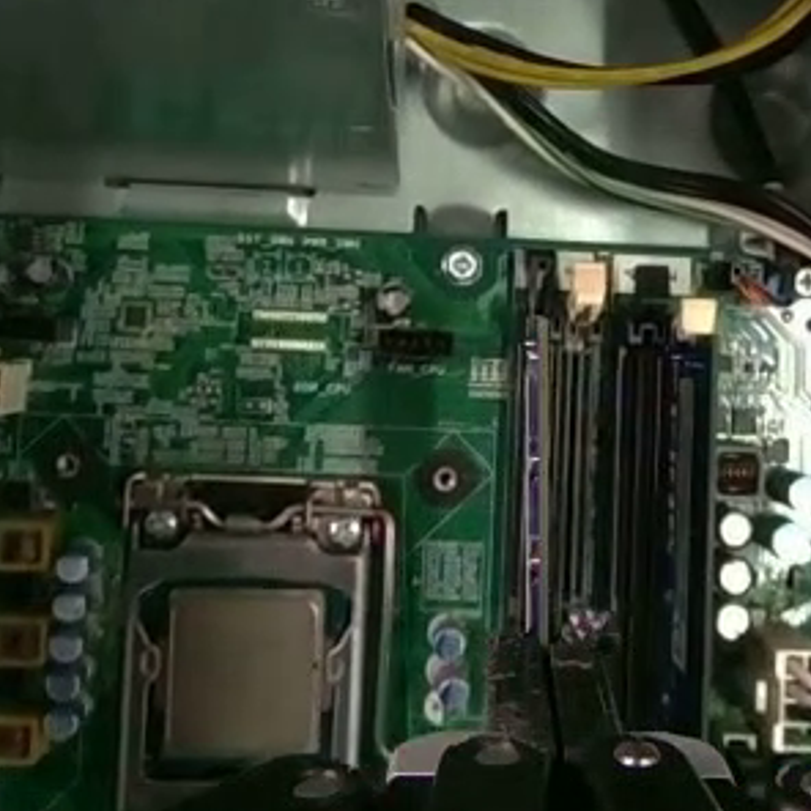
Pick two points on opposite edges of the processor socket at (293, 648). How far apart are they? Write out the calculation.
Actual size ≈ 5.0 cm
Opposite edges: (131, 643), (388, 651)
Size in the image = √((388 - 131)² + (651 - 643)²) = 257 px
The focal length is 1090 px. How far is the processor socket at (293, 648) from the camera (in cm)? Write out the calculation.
Depth = focal length × actual size / size in the image = 1090 × 5.0 / 257 = 21.2 cm
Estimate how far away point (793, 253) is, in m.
0.23
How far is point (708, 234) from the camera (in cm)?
23.2
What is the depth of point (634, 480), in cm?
21.4
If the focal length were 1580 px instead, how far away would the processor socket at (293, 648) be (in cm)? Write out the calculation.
Depth = focal length × actual size / size in the image = 1580 × 5.0 / 257 = 30.7 cm
